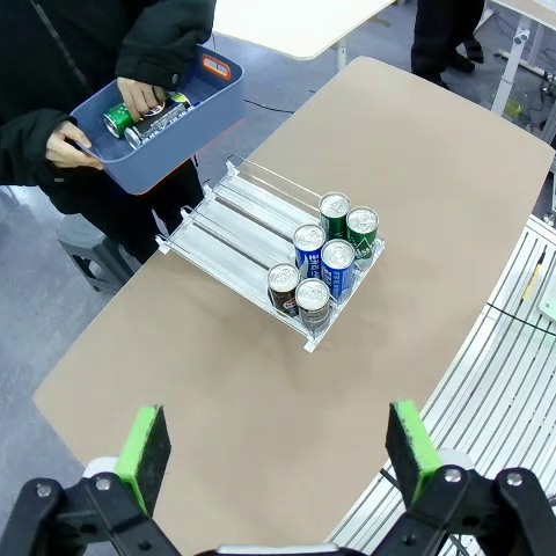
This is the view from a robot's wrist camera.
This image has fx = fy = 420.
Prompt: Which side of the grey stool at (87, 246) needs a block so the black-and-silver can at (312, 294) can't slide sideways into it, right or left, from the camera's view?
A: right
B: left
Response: A

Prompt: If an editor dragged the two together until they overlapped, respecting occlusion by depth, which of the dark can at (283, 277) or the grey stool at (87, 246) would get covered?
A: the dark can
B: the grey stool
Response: B

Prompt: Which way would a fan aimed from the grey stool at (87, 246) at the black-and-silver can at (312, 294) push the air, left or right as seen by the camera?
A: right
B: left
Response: A

